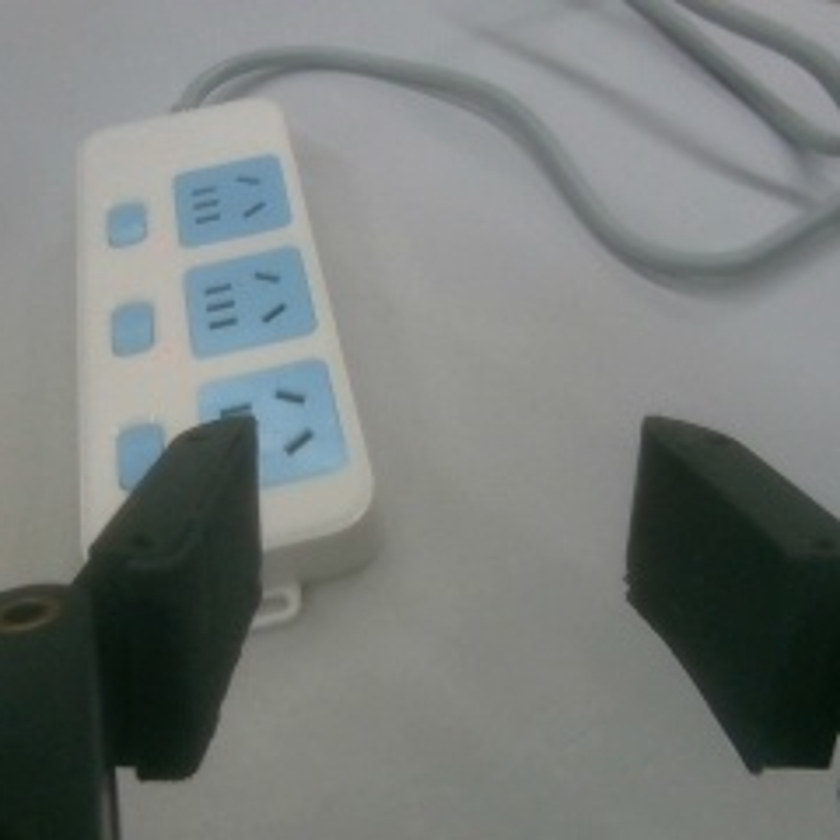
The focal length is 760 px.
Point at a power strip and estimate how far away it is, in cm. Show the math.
Pixel: (208, 341)
Edges: (78, 365), (341, 360)
Size in the image = √((341 - 78)² + (365 - 360)²) = 263 px
Physical size ≈ 7.2 cm
Distance from the camera = focal length × physical size / size in the image = 760 × 7.2 / 263 = 20.8 cm
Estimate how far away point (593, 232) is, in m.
0.256
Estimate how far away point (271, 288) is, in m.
0.214
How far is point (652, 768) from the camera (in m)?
0.172
